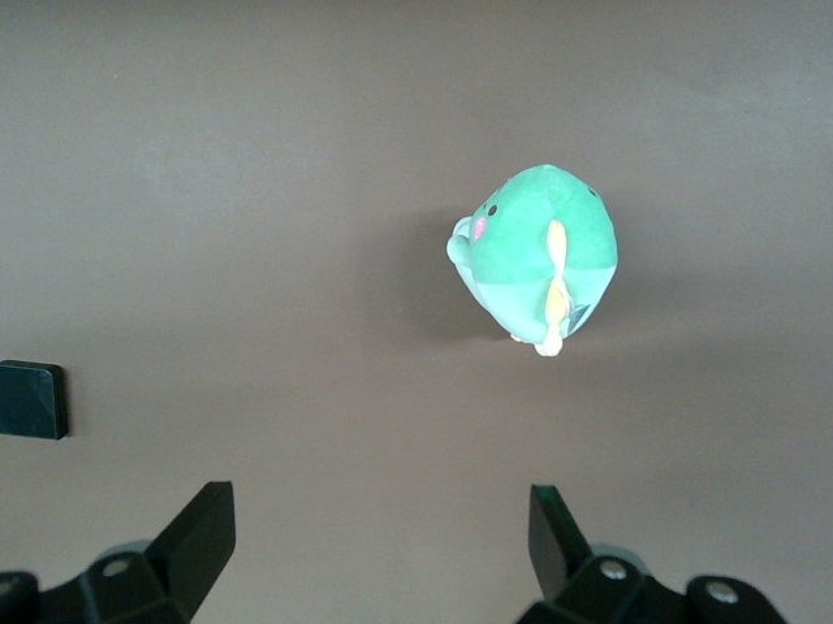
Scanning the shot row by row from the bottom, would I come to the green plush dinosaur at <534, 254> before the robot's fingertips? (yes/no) No
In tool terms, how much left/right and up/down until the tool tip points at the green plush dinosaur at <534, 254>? Right: 8.7 centimeters, up: 7.9 centimeters
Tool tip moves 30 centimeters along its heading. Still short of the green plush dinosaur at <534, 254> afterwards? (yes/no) No
